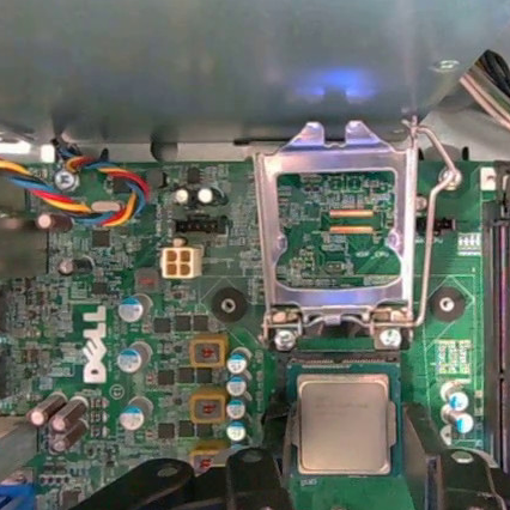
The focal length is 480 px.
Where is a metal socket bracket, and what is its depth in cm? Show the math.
Location: (305, 156)
Edges: (260, 231), (413, 222)
Apparent size = sqrt((413 - 260)**2 + (231 - 222)**2) = 153 px
Actual size ~ 4.8 cm
Distance = focal length * actual size / apparent size = 480 * 4.8 / 153 = 15.1 cm
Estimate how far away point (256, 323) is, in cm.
16.6
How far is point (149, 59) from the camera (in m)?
0.10
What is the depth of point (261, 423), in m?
0.16
